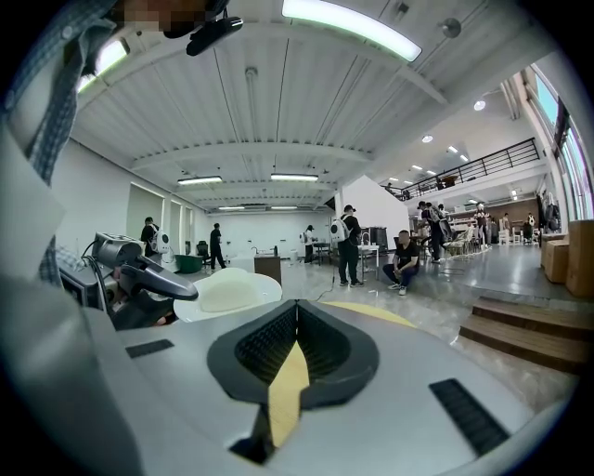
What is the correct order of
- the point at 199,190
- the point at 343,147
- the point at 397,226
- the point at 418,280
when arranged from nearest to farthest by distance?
the point at 418,280 → the point at 343,147 → the point at 199,190 → the point at 397,226

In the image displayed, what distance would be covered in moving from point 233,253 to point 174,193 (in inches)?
115.29

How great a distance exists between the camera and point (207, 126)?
166.2 centimetres

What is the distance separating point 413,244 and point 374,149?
205.5 centimetres

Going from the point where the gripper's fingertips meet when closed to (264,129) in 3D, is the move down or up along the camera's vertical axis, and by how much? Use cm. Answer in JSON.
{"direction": "up", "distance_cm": 175.3}

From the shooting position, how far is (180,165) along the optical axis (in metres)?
2.475

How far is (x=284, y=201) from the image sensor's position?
4.936 meters

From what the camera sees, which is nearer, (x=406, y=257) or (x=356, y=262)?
(x=406, y=257)

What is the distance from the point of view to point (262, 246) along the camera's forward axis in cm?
494.7

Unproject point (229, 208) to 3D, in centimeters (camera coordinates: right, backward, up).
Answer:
(-247.5, -482.1, 90.9)

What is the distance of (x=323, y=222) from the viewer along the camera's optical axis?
5.163 meters

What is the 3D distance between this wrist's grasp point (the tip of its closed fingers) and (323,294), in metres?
2.498

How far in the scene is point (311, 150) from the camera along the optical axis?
7.968ft

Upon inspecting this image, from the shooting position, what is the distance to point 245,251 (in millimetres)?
4871

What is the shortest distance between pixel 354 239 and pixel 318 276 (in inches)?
59.08

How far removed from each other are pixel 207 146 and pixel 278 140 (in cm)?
135.0

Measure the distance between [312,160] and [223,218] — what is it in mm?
3799

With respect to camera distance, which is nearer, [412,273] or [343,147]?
[412,273]

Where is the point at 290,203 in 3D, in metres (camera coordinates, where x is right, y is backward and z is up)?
(-0.263, -4.971, 1.091)

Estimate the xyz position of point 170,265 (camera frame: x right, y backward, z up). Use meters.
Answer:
(-4.001, -3.490, -1.004)

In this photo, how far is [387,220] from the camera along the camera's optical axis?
4480 mm

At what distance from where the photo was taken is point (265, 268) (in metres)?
2.296

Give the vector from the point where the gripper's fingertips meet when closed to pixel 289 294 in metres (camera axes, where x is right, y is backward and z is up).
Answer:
(-0.144, -2.337, -1.053)

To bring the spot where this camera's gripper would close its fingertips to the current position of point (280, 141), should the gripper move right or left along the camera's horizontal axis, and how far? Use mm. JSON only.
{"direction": "left", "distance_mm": 300}

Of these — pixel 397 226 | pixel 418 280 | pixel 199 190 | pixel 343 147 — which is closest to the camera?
pixel 418 280

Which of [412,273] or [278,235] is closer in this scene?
[412,273]

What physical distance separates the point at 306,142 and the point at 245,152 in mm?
1151
